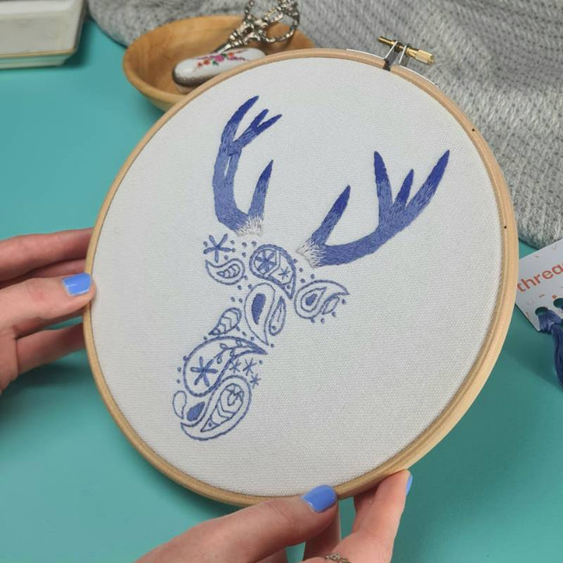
In this image, the depth of the wooden bowl near 187,44 is roughly 74.8 cm.
In this image, the depth of the spot at pixel 453,403 is roughly 46.5 cm.
In this image, the depth of the wooden embroidery hoop near 478,364 is roughly 46.4 cm.
In this image, the depth of the blue stitched antler near 386,216 is roughly 49.6 cm.
In this image, the depth of the spot at pixel 259,341 is roughly 50.6 cm.
In this image, the depth of the spot at pixel 306,63 is roughly 53.2 cm.
The spot at pixel 346,285 sits 49.5 cm from the camera.
